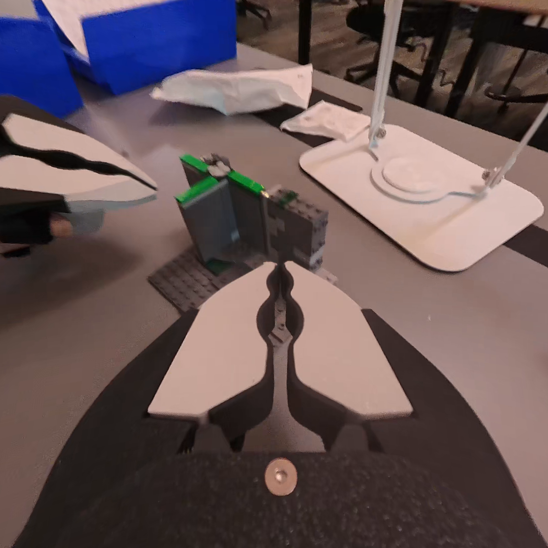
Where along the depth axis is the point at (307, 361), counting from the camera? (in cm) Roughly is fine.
approx. 8 centimeters
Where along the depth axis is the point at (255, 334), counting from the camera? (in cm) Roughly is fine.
approx. 8 centimeters
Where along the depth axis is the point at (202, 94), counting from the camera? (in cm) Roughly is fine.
approx. 40 centimeters
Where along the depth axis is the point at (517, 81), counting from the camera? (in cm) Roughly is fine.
approx. 218 centimeters
